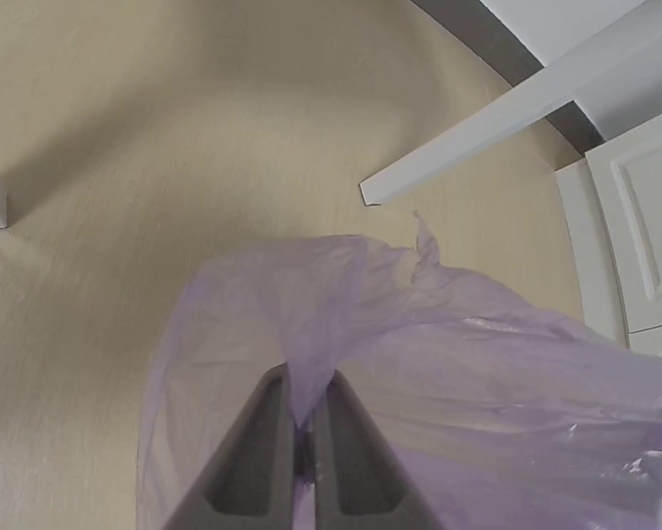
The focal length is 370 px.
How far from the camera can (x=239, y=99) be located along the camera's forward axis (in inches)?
12.10

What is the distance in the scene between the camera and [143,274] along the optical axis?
23.1 centimetres

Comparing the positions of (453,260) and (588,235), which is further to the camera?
(588,235)

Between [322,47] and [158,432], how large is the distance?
427 mm

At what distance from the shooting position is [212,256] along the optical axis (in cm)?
26.4

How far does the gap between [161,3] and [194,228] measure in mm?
231

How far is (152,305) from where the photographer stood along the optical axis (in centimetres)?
23.1

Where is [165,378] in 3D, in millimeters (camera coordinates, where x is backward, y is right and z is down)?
(-218, -101, 74)

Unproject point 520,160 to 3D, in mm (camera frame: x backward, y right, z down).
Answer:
(-676, 383, -193)

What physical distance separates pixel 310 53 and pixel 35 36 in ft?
0.96

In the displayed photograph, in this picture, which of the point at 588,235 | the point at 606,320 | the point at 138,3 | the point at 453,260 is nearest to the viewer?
the point at 138,3

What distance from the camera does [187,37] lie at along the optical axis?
0.28 meters

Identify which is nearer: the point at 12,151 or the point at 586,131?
the point at 12,151

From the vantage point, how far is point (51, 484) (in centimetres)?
17.1

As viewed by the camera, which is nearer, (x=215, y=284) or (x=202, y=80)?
(x=215, y=284)

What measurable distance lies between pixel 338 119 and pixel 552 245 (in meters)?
0.52

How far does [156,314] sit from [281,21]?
0.35 m

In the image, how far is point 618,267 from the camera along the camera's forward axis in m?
0.63

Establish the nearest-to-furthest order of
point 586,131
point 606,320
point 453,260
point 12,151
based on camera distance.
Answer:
point 12,151
point 453,260
point 606,320
point 586,131

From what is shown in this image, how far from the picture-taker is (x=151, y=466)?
7.94 inches

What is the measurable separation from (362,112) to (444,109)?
20.6cm

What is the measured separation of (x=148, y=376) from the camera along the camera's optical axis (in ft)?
0.71

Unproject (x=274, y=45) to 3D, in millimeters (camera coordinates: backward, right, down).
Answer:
(-349, -60, -237)
